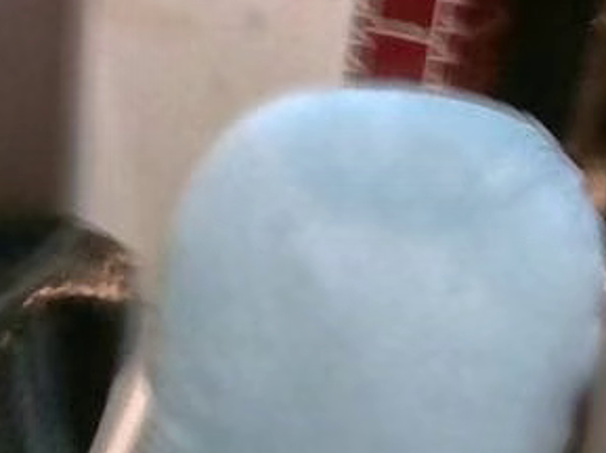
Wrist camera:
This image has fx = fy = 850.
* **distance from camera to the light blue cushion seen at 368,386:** 462 millimeters.
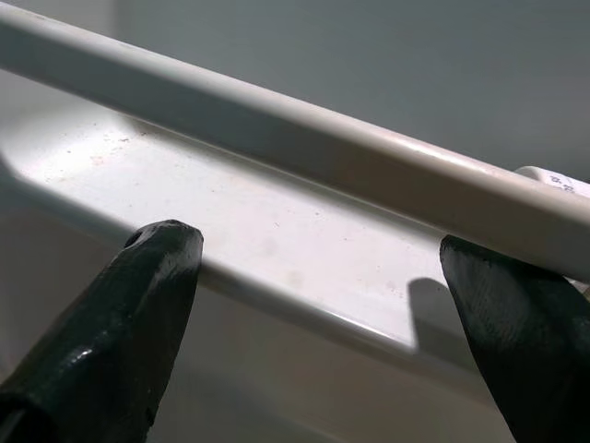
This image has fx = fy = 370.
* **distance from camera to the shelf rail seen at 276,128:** 65 millimeters.
